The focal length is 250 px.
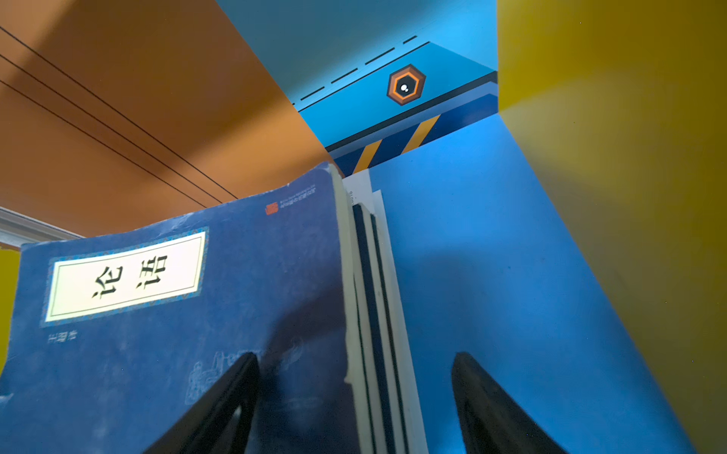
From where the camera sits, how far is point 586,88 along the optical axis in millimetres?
85

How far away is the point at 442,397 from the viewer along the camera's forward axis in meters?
0.124

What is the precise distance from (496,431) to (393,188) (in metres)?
0.149

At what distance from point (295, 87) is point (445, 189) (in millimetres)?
228

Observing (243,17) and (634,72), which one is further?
(243,17)

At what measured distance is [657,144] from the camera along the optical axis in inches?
2.56

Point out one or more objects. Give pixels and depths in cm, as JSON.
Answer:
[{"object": "yellow title label", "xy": [127, 277], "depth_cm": 14.2}]

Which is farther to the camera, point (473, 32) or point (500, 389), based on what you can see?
point (473, 32)

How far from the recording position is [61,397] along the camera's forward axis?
12.7 cm

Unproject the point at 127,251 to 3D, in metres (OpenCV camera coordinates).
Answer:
(-0.133, 0.017, 0.148)

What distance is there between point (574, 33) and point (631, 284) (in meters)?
0.085

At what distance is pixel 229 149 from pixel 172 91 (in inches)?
3.62

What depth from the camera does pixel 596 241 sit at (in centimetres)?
10.8

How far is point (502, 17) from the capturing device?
13.0cm

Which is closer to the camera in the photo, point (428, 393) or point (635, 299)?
point (635, 299)

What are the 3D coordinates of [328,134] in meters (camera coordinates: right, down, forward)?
(-0.038, -0.113, 0.359)

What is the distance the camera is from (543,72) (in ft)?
0.353

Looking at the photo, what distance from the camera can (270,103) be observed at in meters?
0.321
